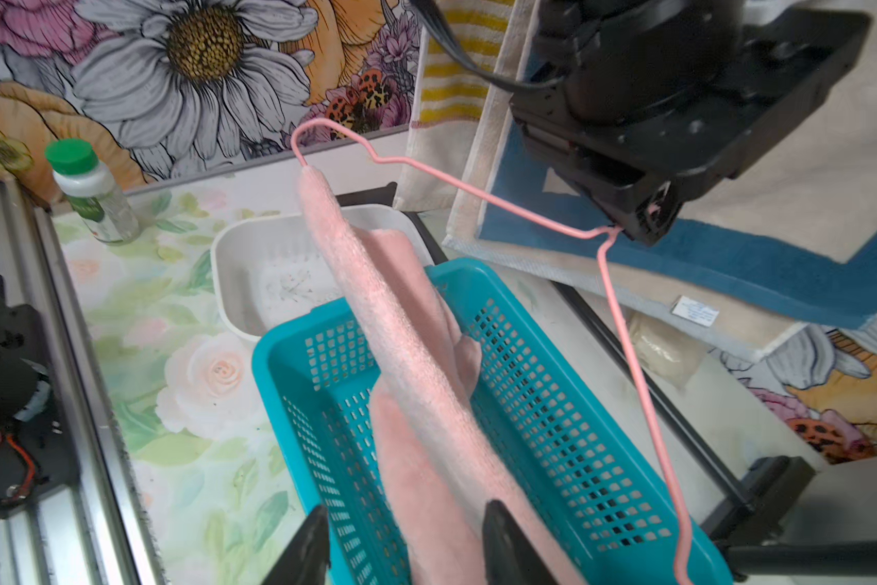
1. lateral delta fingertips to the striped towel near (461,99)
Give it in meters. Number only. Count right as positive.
0.05
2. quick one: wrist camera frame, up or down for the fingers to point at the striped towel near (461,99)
up
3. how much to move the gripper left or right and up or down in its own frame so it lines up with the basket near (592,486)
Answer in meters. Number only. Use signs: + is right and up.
[0.18, -0.19]
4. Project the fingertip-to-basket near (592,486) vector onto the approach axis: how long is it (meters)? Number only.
0.17
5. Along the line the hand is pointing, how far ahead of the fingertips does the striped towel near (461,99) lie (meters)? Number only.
0.34
